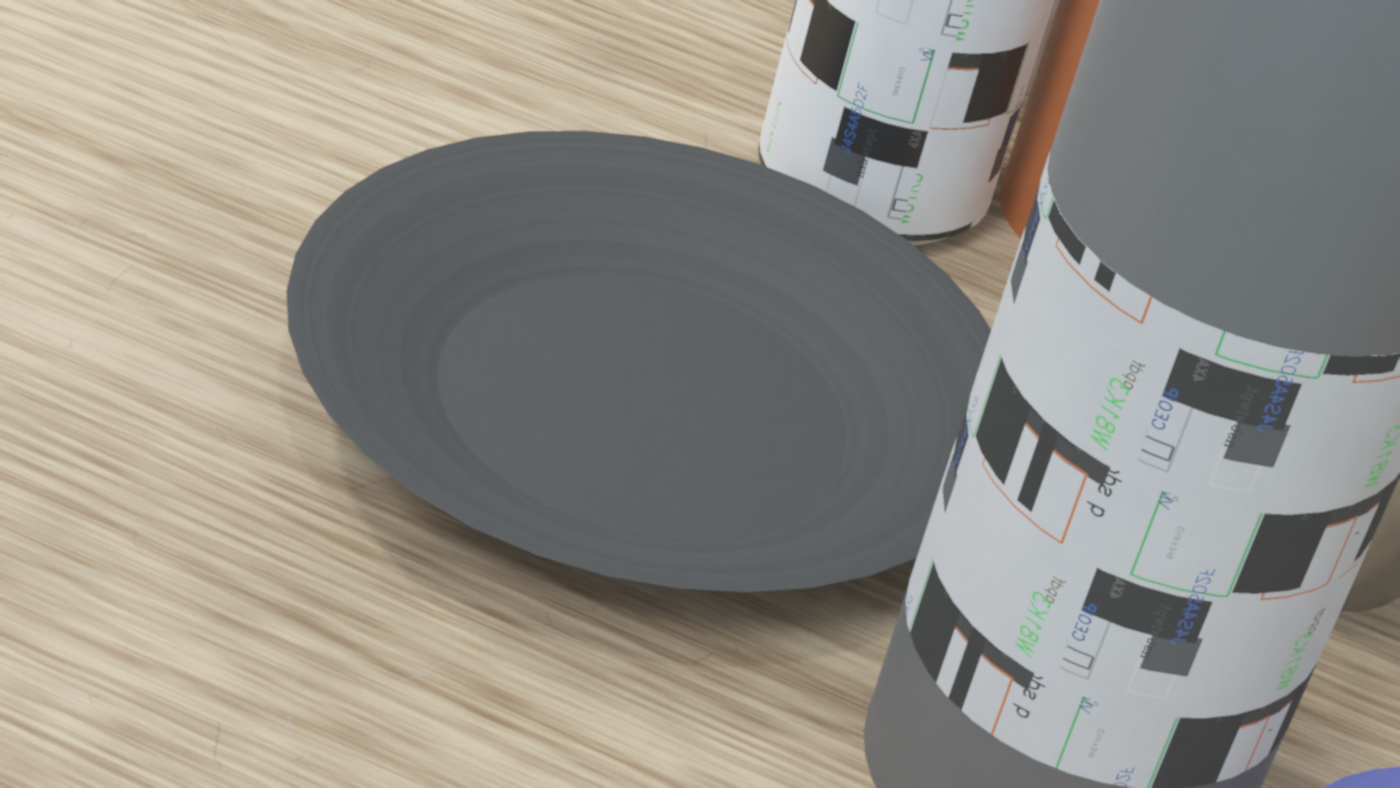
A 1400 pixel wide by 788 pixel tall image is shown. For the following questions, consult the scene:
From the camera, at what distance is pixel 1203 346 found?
1.845 feet

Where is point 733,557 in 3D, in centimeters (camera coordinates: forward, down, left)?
(70.7, 3.8, -0.8)

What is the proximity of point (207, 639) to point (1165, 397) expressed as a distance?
0.735ft

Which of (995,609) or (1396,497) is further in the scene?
(1396,497)

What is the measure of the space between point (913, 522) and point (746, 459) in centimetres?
5.1

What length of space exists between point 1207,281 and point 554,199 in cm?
28.2

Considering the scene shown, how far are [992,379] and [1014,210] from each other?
257mm

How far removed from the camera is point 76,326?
29.20 inches

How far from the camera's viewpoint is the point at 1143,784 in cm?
62.7

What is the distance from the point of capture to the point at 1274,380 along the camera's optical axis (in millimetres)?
563

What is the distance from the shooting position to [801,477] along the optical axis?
74.6 cm

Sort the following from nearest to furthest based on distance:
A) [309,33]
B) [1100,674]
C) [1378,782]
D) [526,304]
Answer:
1. [1100,674]
2. [1378,782]
3. [526,304]
4. [309,33]

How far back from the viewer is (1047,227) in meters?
0.586

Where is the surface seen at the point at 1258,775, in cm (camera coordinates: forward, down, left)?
(64.8, 8.2, -12.0)

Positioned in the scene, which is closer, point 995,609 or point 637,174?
point 995,609

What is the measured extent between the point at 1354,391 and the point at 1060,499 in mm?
63

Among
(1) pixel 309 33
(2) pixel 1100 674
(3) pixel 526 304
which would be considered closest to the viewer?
(2) pixel 1100 674

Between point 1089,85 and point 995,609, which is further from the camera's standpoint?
point 995,609

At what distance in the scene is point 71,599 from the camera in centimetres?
66.6

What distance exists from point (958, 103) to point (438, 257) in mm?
147

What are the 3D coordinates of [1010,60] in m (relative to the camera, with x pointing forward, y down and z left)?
(0.810, -0.090, -0.083)

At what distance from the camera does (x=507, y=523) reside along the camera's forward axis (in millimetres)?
688

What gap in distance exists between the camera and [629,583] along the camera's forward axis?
0.708m
